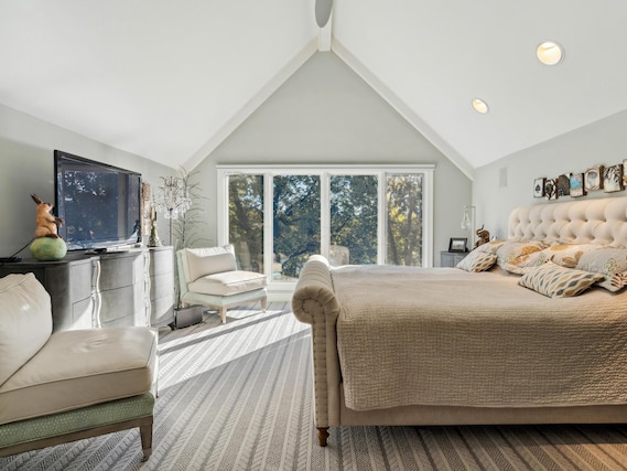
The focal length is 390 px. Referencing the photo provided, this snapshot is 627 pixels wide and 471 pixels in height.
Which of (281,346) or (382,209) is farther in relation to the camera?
(382,209)

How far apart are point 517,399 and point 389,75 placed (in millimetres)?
3859

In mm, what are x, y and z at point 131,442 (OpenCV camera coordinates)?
(-895, 1022, 1936)

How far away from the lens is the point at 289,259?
5.44 metres

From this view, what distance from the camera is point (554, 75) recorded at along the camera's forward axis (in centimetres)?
270

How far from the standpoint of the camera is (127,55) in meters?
2.85

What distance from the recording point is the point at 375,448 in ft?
6.03

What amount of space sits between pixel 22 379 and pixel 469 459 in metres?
1.93

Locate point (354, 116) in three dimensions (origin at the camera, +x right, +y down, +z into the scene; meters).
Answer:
(0.55, -1.60, 5.18)

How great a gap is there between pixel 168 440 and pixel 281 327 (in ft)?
6.80

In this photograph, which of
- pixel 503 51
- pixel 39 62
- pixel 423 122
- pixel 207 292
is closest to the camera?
pixel 39 62

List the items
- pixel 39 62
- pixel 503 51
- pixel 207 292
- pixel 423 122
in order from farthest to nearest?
pixel 423 122 → pixel 207 292 → pixel 503 51 → pixel 39 62

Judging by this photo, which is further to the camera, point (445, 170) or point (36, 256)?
point (445, 170)

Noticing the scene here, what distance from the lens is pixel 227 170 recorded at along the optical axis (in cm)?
532

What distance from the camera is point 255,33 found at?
12.4 ft

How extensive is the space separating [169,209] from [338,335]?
124 inches

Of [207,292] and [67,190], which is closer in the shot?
[67,190]

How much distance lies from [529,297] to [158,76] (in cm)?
327

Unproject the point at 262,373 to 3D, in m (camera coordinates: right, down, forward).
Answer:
(-0.36, 0.99, 2.78)

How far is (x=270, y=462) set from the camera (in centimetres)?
174

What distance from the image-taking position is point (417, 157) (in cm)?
519

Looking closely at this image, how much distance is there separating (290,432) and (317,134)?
4023 mm

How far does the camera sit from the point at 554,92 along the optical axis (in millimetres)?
2851
